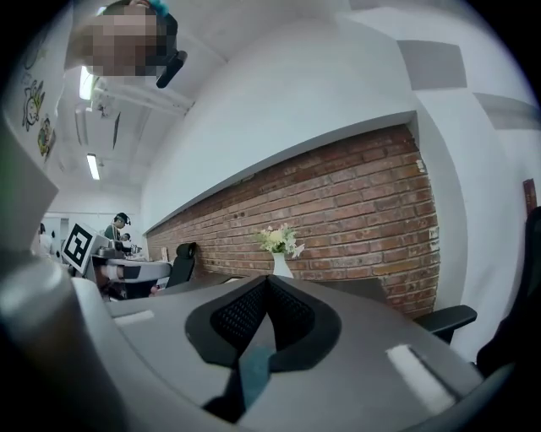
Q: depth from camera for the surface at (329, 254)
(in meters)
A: 0.582 meters.
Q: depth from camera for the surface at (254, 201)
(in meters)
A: 0.819 meters.
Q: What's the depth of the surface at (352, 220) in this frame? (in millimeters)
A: 530 millimeters.
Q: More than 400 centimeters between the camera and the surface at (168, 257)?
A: No.
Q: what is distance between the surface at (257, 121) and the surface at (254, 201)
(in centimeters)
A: 48.9 centimeters.
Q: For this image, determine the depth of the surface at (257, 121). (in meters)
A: 0.649 meters.
